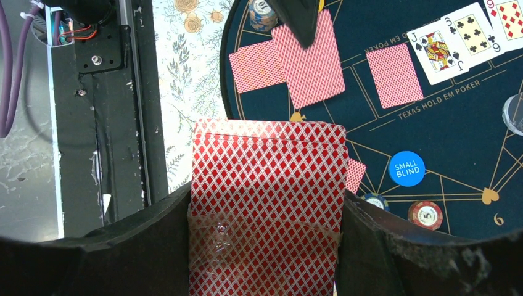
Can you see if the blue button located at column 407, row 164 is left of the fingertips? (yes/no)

no

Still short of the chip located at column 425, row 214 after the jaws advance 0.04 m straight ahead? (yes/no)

yes

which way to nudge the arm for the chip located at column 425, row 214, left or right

Hmm, right.

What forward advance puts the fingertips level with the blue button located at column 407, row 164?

0.144 m along the approach axis.

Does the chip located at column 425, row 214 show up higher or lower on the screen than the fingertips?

In the photo, the chip located at column 425, row 214 appears lower than the fingertips.

